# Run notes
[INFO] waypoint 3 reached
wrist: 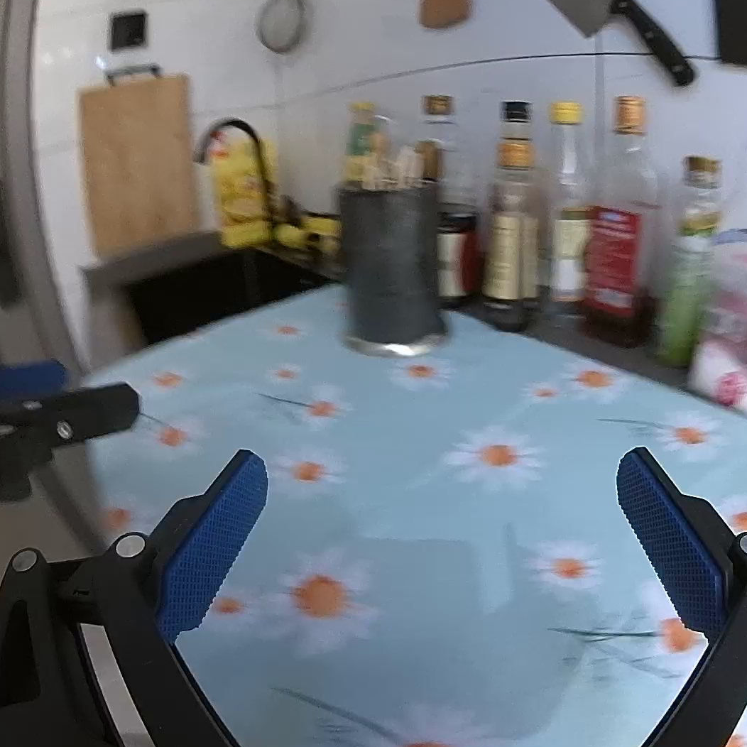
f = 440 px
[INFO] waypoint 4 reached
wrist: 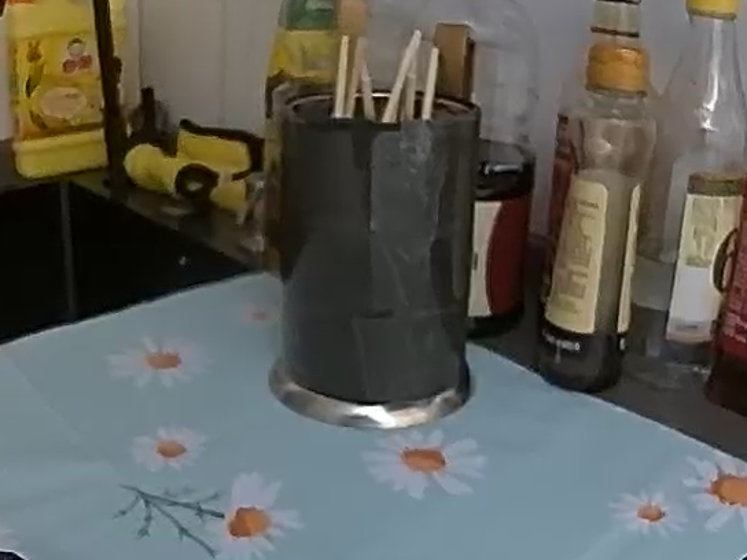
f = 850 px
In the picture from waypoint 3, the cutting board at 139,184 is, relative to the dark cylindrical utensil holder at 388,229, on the left.
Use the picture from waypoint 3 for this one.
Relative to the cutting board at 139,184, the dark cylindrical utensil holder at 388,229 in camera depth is closer.
